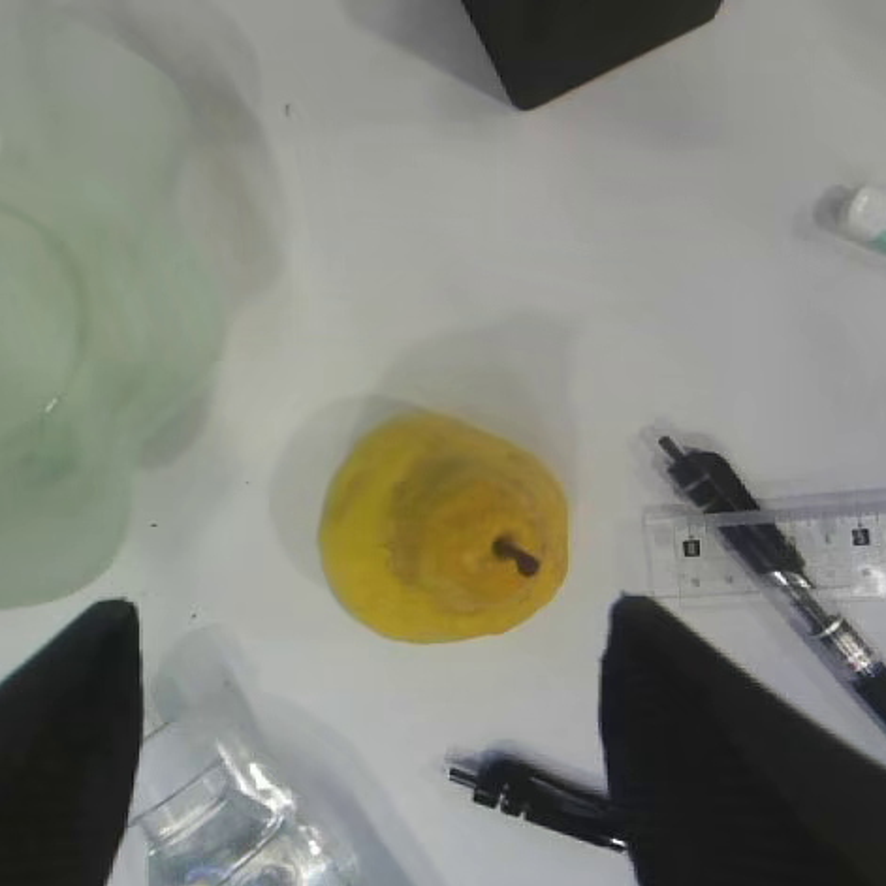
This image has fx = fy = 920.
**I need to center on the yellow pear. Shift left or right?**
right

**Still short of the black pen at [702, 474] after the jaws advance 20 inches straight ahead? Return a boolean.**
false

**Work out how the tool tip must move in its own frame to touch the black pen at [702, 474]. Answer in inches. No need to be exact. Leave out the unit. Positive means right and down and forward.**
(+4, +2, +7)

